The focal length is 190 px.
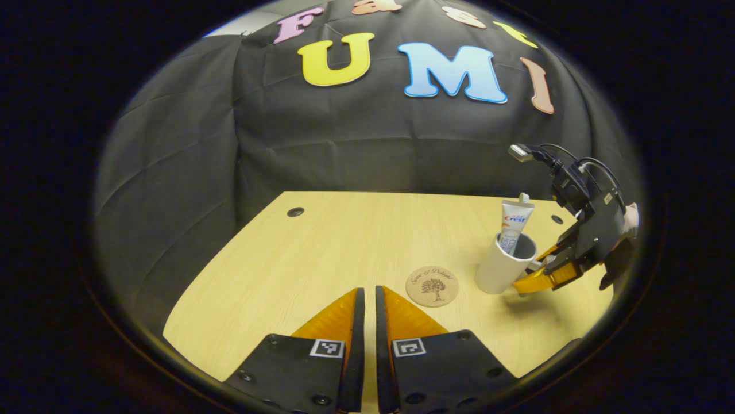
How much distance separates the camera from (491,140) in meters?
0.540

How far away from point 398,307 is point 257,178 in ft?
3.258

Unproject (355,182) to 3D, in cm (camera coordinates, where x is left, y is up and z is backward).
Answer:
(4.7, 14.2, -75.4)

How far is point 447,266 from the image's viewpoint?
336mm

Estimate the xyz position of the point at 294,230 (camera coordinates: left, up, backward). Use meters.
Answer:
(0.203, -0.057, -0.488)

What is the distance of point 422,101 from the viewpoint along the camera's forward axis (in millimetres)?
531

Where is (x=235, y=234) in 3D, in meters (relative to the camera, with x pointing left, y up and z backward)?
(0.757, -0.142, -0.855)

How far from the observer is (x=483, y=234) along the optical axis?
1.328ft

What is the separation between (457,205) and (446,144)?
0.886 ft

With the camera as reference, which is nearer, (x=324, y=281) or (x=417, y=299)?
(x=417, y=299)

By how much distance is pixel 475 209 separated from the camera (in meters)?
0.513

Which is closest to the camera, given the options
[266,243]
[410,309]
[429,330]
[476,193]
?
[429,330]

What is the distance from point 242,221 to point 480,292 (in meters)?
1.154

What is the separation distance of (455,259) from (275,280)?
38.4 cm

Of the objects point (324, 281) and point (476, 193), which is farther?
point (476, 193)

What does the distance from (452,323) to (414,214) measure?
354mm

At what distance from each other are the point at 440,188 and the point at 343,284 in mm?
571

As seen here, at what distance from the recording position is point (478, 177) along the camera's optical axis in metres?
0.635

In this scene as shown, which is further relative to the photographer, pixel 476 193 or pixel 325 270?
pixel 476 193

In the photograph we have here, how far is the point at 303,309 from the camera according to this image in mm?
272

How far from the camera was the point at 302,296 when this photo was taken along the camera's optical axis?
29.8 centimetres

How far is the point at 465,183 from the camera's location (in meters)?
0.661

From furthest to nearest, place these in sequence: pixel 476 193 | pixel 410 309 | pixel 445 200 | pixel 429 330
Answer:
pixel 476 193 > pixel 445 200 > pixel 410 309 > pixel 429 330
